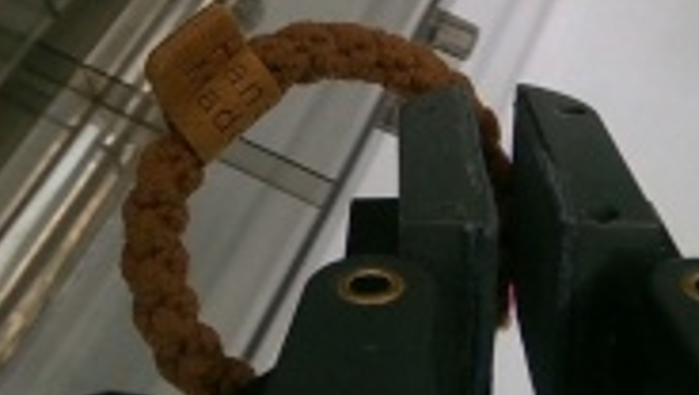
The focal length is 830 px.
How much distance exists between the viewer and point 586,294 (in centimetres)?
7.7

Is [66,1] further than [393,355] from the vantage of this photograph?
Yes

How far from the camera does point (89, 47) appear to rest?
0.184m

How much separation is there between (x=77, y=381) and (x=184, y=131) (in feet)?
0.464

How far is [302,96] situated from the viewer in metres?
0.245

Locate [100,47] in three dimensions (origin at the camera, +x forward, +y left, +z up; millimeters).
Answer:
(188, 56, 34)

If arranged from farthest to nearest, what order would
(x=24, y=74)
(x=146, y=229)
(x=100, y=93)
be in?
(x=100, y=93)
(x=24, y=74)
(x=146, y=229)

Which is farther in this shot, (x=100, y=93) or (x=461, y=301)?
(x=100, y=93)

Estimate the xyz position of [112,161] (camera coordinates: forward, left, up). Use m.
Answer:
(0.221, 0.061, 0.010)

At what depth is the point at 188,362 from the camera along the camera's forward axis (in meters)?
0.090

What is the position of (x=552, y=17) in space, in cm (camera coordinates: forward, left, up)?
(25.6, -6.5, 5.8)

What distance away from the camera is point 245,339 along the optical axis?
21.8cm

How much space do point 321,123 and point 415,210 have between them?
16.5cm

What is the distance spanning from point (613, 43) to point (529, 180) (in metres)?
0.182

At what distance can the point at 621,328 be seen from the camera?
0.078 meters

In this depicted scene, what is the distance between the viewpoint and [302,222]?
0.755 feet

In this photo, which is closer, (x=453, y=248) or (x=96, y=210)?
(x=453, y=248)

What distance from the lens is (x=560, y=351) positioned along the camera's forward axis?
0.260 feet

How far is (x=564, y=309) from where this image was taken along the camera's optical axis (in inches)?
3.07

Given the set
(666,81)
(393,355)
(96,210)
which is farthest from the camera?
(666,81)

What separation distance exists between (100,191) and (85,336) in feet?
0.121
